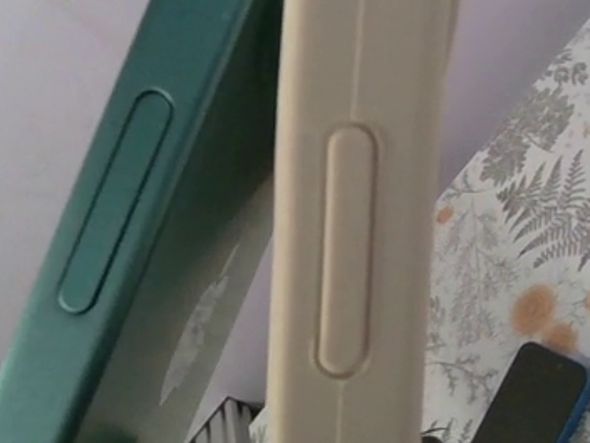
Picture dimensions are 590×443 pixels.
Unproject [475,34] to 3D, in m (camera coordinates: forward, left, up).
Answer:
(0.688, -0.176, 0.182)

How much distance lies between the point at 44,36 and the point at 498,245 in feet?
1.384

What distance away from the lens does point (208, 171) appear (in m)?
0.075

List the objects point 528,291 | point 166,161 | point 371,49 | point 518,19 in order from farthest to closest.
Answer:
point 518,19, point 528,291, point 166,161, point 371,49

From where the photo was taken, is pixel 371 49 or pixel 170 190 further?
pixel 170 190

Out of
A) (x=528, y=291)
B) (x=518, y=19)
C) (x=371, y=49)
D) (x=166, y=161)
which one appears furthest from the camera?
(x=518, y=19)

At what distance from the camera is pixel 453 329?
585 mm

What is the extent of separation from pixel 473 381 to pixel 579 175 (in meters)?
0.182

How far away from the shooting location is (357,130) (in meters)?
0.050

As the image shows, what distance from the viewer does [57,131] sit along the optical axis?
2.203 ft

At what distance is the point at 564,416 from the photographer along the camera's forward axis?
0.439m

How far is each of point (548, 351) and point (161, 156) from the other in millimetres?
454

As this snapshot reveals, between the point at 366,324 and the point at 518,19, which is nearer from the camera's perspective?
the point at 366,324

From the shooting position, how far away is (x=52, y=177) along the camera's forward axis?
0.691m

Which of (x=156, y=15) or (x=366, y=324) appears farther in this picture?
(x=156, y=15)

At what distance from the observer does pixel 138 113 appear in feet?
0.238

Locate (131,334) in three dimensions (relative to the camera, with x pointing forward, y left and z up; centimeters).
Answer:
(7.6, 1.6, -1.2)

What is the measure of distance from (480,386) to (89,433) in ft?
1.606

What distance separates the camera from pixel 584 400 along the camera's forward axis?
0.435 metres

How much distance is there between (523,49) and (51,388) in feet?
2.306

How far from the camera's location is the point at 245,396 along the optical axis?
0.849m

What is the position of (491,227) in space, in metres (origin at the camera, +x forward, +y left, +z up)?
(0.608, -0.171, -0.005)
